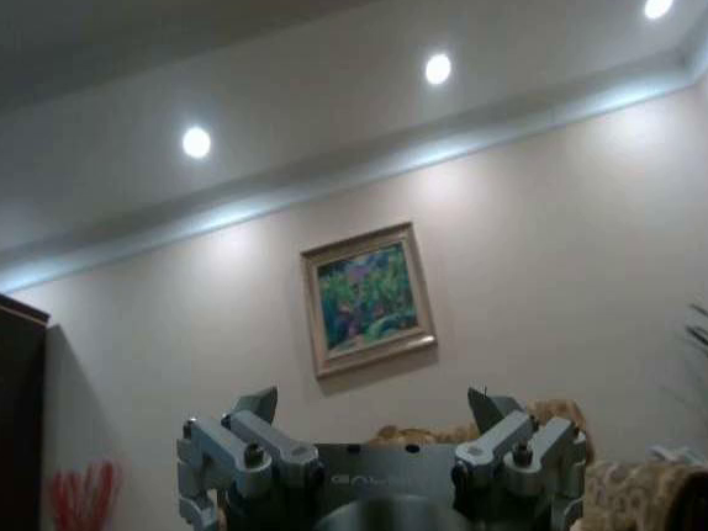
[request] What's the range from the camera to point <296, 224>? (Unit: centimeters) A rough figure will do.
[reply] 287
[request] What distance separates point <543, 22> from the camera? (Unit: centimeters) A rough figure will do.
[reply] 243
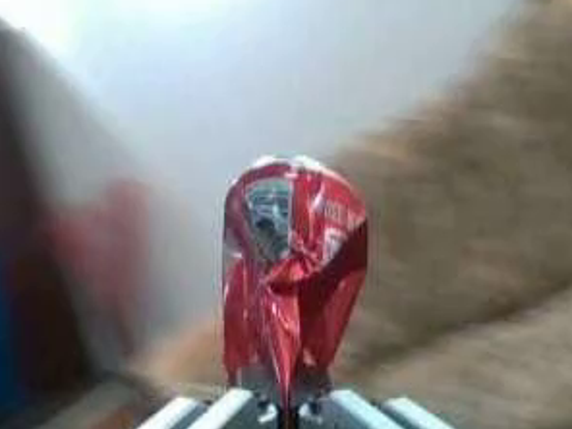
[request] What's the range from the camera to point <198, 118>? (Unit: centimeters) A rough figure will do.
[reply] 236
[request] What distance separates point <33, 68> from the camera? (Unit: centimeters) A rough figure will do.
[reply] 272
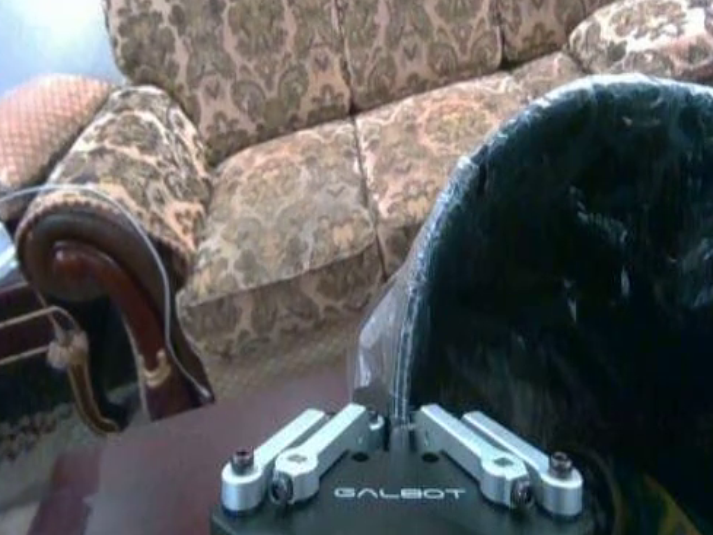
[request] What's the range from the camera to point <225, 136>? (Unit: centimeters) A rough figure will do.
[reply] 160
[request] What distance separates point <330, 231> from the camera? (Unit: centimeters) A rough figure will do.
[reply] 121
